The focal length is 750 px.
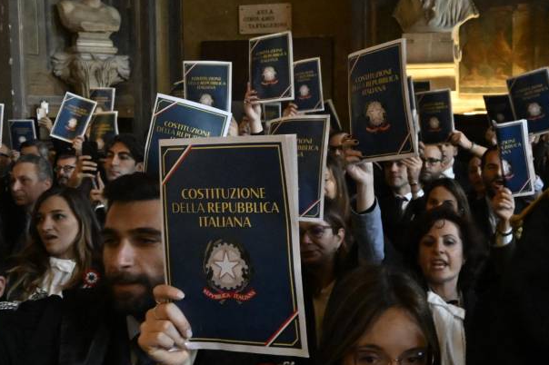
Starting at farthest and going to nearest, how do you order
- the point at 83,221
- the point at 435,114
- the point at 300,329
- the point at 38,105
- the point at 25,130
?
1. the point at 38,105
2. the point at 25,130
3. the point at 435,114
4. the point at 83,221
5. the point at 300,329

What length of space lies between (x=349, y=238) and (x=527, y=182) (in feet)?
5.12

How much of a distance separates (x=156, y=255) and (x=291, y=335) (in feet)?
1.75

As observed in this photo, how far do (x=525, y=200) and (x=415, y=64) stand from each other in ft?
16.0

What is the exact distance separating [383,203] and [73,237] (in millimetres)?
2028

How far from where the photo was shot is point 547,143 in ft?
19.8

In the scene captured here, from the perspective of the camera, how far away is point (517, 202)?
14.8ft

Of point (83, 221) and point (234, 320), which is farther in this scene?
point (83, 221)

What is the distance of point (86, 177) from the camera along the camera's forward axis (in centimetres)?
563

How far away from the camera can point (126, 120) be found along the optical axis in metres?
11.4

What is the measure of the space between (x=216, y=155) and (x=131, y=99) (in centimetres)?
992

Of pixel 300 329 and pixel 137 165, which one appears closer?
pixel 300 329

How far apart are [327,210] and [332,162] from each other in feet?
1.73

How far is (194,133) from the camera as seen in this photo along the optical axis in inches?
143

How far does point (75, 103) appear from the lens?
679cm

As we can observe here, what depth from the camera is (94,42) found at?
11.0m

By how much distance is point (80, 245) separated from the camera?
3.54m

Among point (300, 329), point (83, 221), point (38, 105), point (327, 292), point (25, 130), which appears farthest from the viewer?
point (38, 105)

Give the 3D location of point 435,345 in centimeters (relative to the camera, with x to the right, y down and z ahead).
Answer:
(38, 38, 172)

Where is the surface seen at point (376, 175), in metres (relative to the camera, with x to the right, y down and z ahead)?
(0.80, -0.05, 5.79)

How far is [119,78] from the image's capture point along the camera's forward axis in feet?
36.7

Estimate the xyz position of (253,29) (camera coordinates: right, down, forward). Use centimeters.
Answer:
(-32, -239, 1175)

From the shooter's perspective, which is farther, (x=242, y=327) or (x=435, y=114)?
(x=435, y=114)
